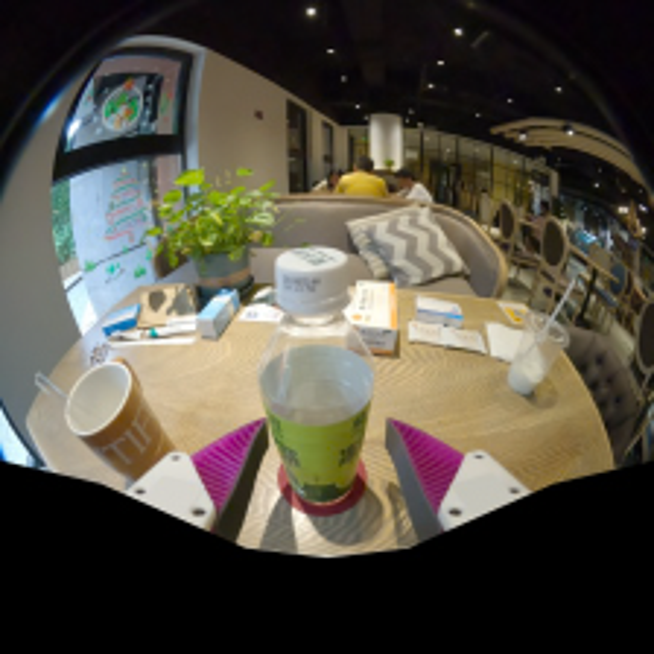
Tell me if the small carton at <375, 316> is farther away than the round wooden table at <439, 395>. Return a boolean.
True
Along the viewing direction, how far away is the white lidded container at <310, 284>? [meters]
Around 0.093 m.
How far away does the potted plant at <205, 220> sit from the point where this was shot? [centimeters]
Around 41.9 cm.
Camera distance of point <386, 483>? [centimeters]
Around 21.5 cm.
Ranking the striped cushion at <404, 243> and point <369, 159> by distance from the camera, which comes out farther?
Point <369, 159>.
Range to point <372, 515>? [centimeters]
Around 18.6 cm.
